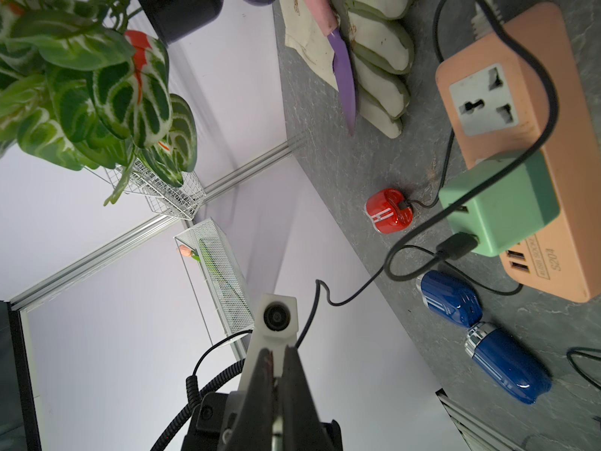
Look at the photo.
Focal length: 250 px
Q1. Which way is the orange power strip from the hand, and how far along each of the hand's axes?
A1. Right 0.156 m / up 0.058 m / forward 0.074 m.

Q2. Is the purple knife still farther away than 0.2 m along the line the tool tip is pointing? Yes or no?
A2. Yes.

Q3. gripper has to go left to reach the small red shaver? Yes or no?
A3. No.

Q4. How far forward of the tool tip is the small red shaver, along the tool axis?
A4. Roughly 0.231 m.

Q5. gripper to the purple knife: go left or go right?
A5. Right.

